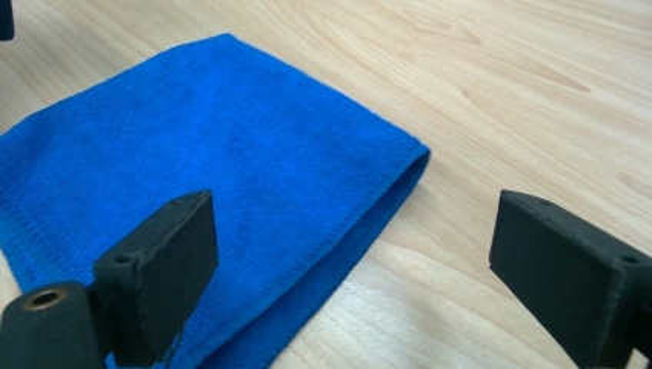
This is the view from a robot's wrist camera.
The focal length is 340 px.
Q1. Tell me whether the point at 442,192 is closer to the camera than the point at 522,323. Write 1 for yes and 0 for no.
A1. 0

Q2. Tell me whether the point at 80,259 is closer to the camera than the point at 457,166. Write 1 for yes and 0 for no.
A2. 1

Q3. How far is the point at 409,203 from me, looking through this camera?
A3. 16.2 centimetres

Q4. Report the depth value at the point at 153,174.
A4. 15.5 centimetres

